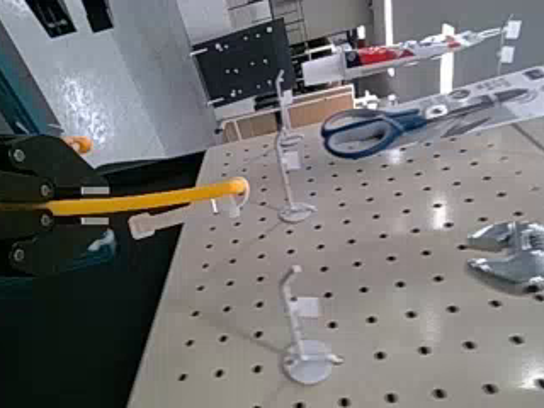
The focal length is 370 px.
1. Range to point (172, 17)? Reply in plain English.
Along the camera's viewing axis, point (172, 17) is 4.225 metres out.
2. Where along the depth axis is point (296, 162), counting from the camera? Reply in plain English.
Measured from the camera, point (296, 162) is 0.360 metres away.
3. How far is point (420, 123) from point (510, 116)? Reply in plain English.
The straight-line distance between point (420, 123) and point (510, 116) is 0.067 metres.
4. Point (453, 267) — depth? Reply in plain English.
Measured from the camera, point (453, 267) is 0.296 metres away.
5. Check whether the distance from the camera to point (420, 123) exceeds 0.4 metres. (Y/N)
N
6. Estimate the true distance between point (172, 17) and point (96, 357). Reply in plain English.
Point (172, 17) and point (96, 357) sit about 4.643 metres from each other.
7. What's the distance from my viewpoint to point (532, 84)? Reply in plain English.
Point (532, 84) has a depth from the camera of 0.321 metres.
